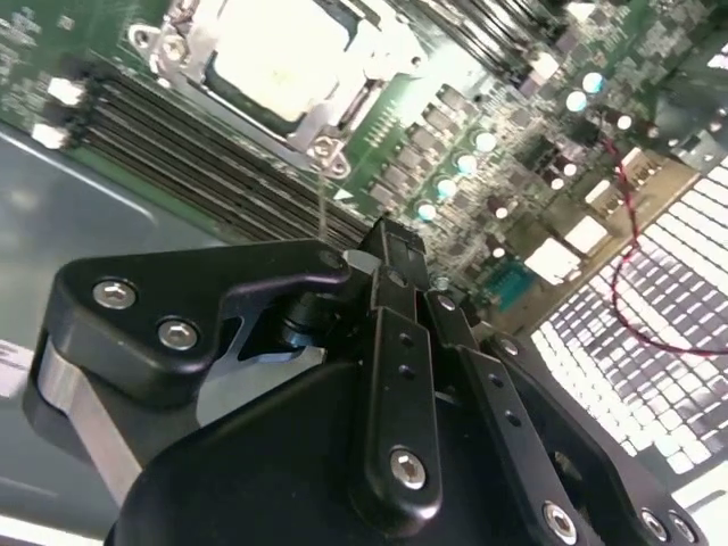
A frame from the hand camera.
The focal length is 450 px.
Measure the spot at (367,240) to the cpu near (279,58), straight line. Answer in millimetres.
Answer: About 82 millimeters apart.
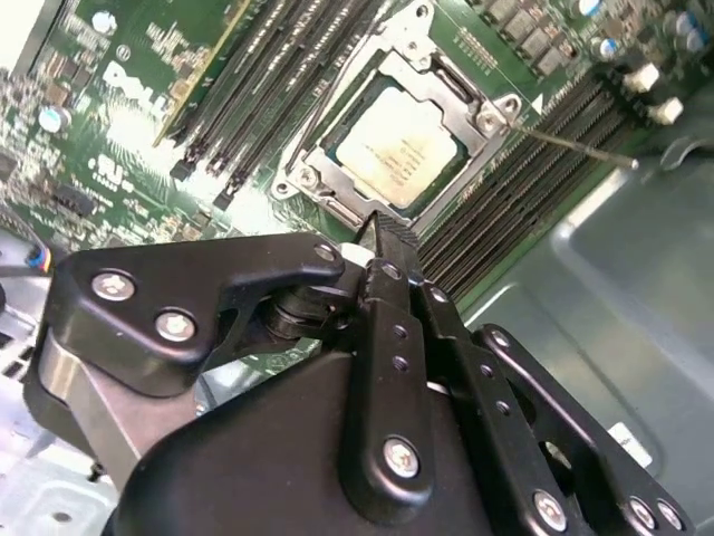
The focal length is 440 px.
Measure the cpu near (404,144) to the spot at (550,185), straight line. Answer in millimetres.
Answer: About 78 millimeters apart.
